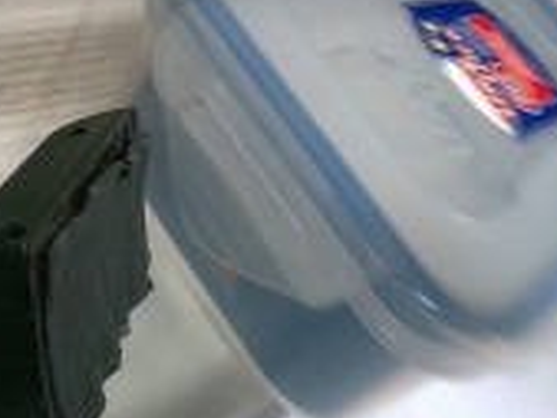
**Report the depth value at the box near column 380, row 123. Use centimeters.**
It's 12 cm away.

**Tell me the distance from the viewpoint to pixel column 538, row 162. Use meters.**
Roughly 0.13 m from the viewpoint.

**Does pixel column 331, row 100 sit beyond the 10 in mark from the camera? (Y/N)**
N.

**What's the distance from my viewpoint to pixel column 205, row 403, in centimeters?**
I'd estimate 14 cm.

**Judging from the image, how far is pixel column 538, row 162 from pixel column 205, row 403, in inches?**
Straight line: 3 in.

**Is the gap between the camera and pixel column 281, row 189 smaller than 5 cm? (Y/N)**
N.

